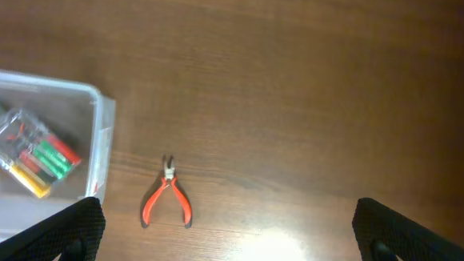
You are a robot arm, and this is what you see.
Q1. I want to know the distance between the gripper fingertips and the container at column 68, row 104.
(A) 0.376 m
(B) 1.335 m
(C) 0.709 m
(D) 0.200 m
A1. (A) 0.376 m

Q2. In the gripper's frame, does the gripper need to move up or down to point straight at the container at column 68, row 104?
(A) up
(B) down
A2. (B) down

